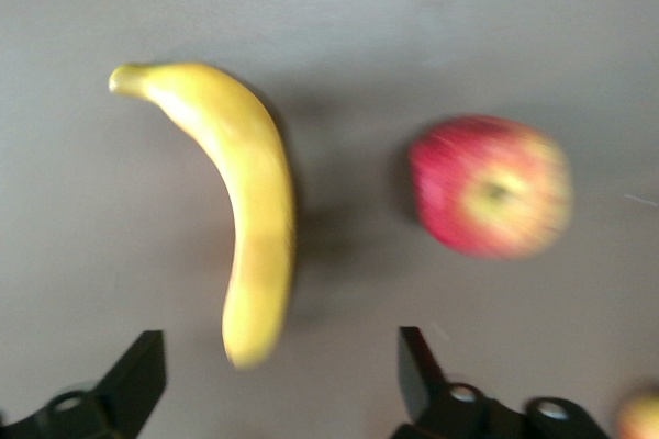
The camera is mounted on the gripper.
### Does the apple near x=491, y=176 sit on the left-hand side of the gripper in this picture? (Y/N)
N

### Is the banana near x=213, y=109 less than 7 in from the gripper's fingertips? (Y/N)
Y

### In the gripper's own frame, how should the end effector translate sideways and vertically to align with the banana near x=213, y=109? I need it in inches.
left: 1.5 in and up: 3.7 in

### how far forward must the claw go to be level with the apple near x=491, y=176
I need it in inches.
1.2 in

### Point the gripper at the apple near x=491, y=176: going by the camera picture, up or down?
up

